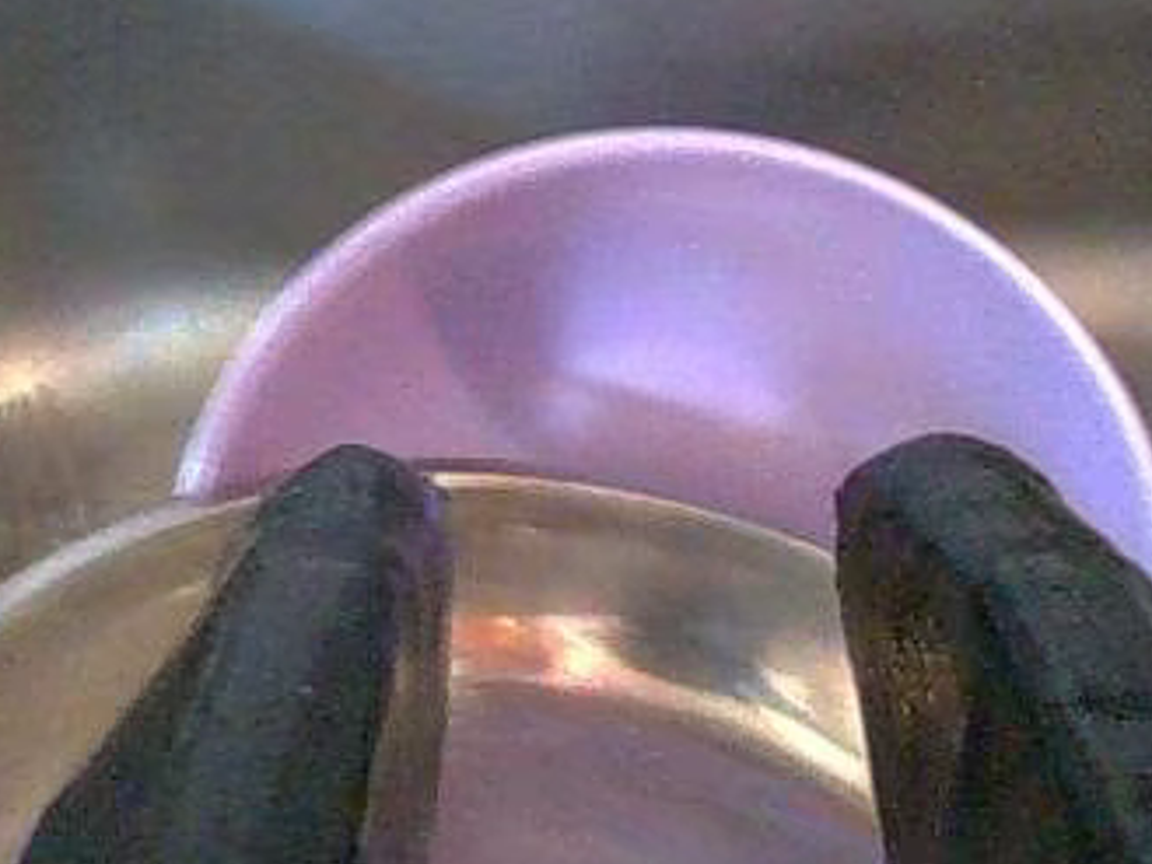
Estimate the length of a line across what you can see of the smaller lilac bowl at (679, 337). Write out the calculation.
Physical size ≈ 12.5 cm
Opposite edges: (283, 295), (1122, 384)
Size in the image = √((1122 - 283)² + (384 - 295)²) = 844 px
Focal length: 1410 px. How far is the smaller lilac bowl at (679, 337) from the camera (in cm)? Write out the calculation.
Distance from the camera = focal length × physical size / size in the image = 1410 × 12.5 / 844 = 20.9 cm
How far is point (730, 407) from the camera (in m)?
0.236
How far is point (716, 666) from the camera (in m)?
0.215
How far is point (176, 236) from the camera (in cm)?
30.7
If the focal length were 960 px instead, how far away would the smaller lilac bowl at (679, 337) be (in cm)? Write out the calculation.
Distance from the camera = focal length × physical size / size in the image = 960 × 12.5 / 844 = 14.2 cm
